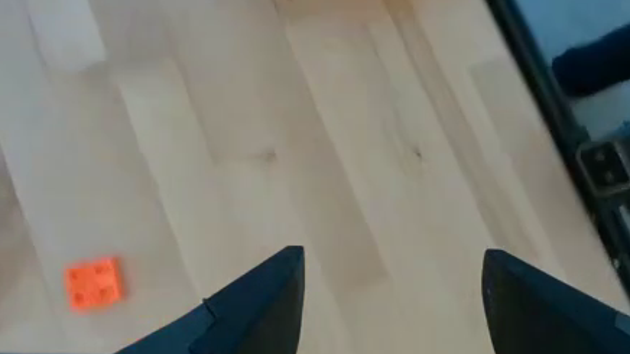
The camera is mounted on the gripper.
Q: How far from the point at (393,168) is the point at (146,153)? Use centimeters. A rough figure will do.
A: 20
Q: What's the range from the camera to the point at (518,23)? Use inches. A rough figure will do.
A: 17
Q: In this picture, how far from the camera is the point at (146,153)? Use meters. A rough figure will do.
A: 0.37
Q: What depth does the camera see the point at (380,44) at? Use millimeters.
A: 415
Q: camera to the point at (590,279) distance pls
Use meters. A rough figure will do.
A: 0.39
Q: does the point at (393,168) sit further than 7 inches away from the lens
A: yes
